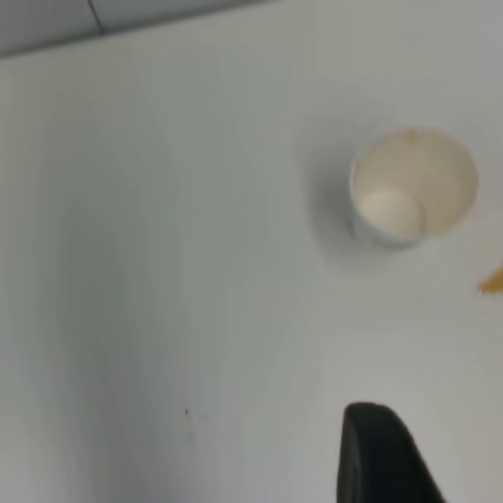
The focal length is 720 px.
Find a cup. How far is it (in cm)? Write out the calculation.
Pixel: (415, 177)
Endpoints: (350, 187), (477, 187)
Size in the image = 477 - 350 = 127 px
Physical size: about 9.6 cm
Depth = focal length * physical size / size in the image = 720 * 9.6 / 127 = 54.4 cm
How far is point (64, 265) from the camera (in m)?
0.664
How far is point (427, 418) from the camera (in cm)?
60.1
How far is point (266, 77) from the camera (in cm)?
67.3
